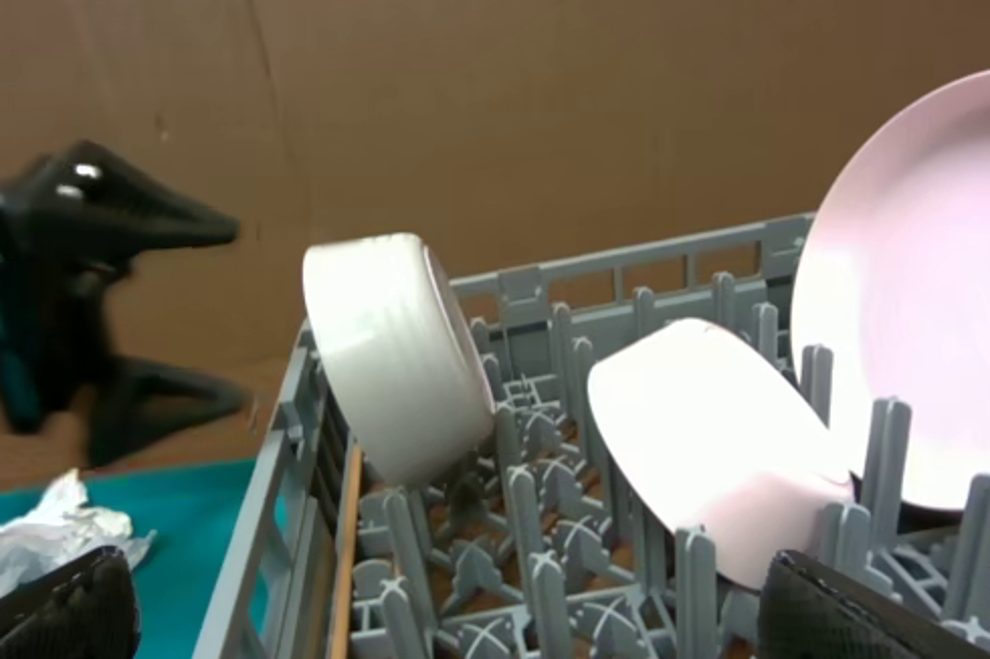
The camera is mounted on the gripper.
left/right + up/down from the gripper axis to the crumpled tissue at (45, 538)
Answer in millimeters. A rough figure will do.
251 mm to the left / 209 mm down
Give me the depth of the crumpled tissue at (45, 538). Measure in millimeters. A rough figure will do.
406 mm
